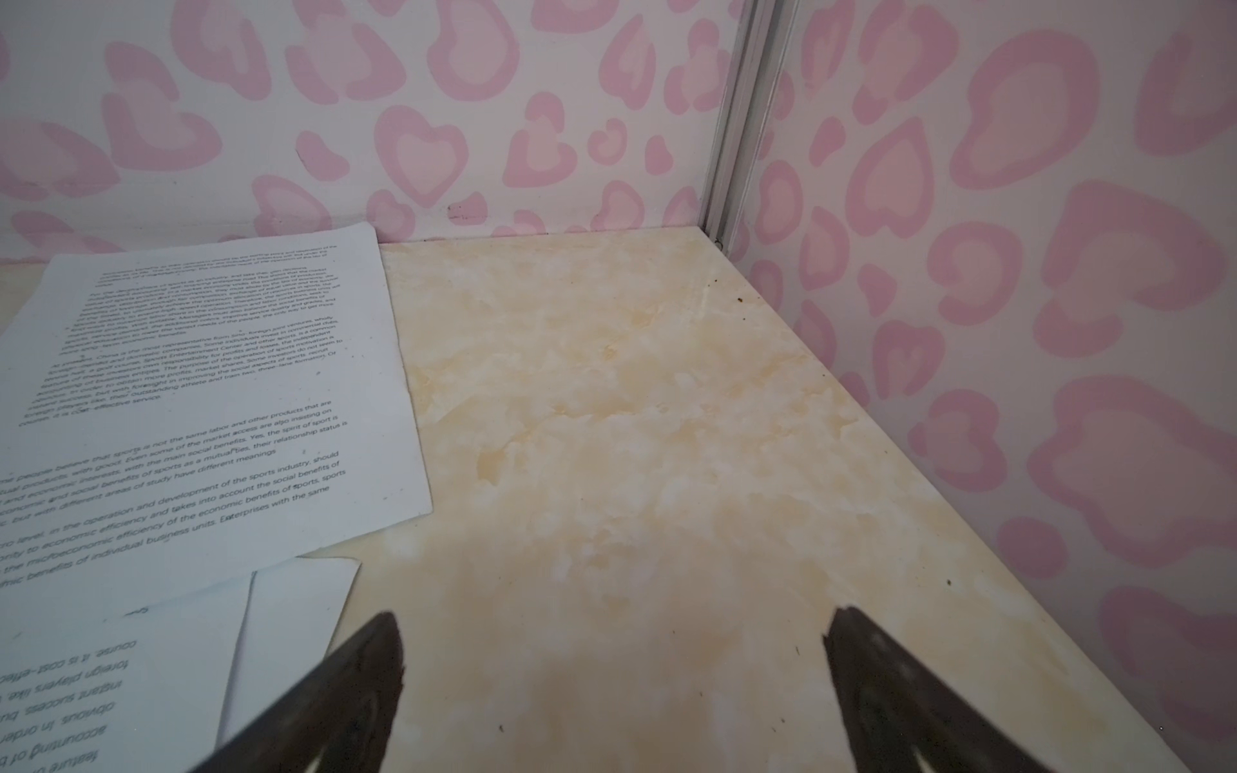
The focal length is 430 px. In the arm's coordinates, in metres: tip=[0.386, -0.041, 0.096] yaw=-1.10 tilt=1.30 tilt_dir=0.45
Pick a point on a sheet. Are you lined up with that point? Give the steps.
Sheet: pixel (208, 428)
Where the gripper would land if lowered straight down: (593, 736)
Gap right in the image ≈ -0.208 m
Gap up in the image ≈ 0.121 m
Image right, in the arm's axes = (cos(yaw), sin(yaw)) = (cos(-1.10), sin(-1.10)) = (0.454, -0.891)
Image up, in the arm's axes = (-sin(yaw), cos(yaw)) = (0.891, 0.454)
Move = gap right · image right + gap up · image up = -0.208 · (0.454, -0.891) + 0.121 · (0.891, 0.454) = (0.013, 0.240) m
Goal = tip + move = (0.386, -0.041) + (0.013, 0.240) = (0.399, 0.199) m
Distance to move = √(0.013² + 0.240²) = 0.240 m
Lined up (within 0.02 m)? 0.240 ≥ 0.02, so no
